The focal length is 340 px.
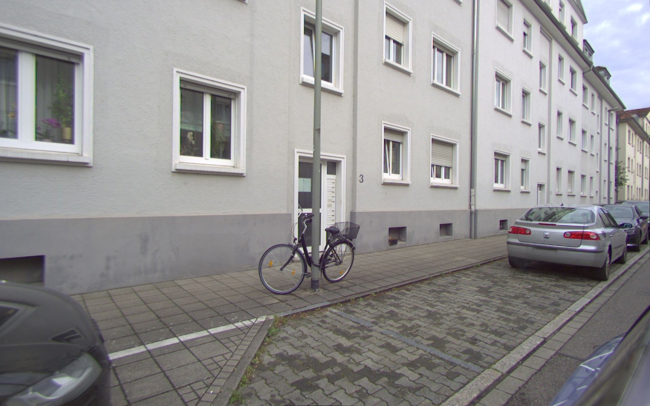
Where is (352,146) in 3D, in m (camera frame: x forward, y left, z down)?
(8.34, -0.80, -1.25)

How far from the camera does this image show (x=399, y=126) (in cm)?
938

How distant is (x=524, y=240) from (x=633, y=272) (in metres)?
2.60

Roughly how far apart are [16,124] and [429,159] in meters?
9.49

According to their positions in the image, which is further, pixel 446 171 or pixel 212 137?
pixel 446 171

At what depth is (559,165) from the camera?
1871 centimetres

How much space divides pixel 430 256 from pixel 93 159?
23.1 ft

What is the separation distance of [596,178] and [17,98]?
3313 cm

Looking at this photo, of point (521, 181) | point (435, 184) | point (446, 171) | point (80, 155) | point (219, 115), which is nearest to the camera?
point (80, 155)

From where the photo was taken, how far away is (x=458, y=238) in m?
11.5

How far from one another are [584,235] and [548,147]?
1409 cm

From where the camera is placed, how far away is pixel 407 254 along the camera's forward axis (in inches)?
325

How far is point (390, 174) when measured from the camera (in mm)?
9460

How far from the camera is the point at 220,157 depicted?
6549mm

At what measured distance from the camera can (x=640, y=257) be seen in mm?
8974

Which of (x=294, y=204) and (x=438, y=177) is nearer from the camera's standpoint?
(x=294, y=204)

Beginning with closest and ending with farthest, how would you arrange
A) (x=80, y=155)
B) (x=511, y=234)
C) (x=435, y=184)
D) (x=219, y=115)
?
(x=80, y=155)
(x=219, y=115)
(x=511, y=234)
(x=435, y=184)

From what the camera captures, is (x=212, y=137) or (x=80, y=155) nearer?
(x=80, y=155)

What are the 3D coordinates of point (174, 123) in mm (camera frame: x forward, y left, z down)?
(5435, 2367, -1167)

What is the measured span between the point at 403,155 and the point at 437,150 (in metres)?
1.85

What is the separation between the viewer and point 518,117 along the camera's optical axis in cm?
1466

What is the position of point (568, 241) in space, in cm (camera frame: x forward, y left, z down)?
(637, -470, 77)

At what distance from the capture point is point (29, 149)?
4.45 meters
